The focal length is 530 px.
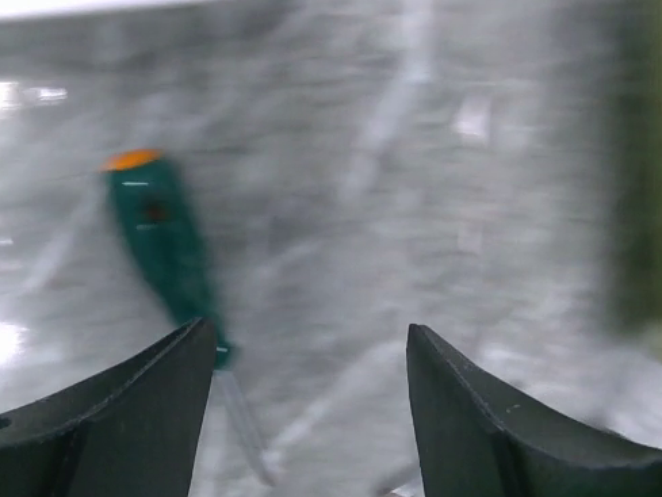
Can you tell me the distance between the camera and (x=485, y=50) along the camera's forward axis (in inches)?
9.57

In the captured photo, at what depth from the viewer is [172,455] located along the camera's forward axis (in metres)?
0.110

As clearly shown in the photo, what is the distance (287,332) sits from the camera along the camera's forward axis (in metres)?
0.233

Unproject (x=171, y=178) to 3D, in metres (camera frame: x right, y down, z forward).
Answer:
(-0.053, -0.023, 0.177)

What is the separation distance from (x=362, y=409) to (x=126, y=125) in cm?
16.8

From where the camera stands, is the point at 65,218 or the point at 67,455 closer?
the point at 67,455

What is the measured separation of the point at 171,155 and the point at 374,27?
0.097 metres

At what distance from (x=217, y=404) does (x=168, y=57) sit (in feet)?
0.459

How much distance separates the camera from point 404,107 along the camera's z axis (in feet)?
0.762

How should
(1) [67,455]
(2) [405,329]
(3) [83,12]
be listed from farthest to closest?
(2) [405,329] > (3) [83,12] > (1) [67,455]

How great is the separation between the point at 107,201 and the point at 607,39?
0.252 meters

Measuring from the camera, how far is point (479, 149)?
254 millimetres

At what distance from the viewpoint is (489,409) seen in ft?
0.278

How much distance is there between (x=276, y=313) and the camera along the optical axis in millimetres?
229

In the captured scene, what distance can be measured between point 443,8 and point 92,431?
0.217 m

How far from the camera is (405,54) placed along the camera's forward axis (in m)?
0.227

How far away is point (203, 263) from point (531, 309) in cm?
19.2

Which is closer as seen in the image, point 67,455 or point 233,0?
point 67,455

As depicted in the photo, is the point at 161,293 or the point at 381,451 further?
the point at 381,451

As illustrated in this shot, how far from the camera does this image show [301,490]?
0.256 metres

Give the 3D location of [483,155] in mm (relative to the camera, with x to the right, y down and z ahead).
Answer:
(73, -45, 256)

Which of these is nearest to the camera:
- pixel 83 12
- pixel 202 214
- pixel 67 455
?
pixel 67 455

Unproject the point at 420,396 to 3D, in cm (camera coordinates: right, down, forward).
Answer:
(2.2, 3.7, 13.0)
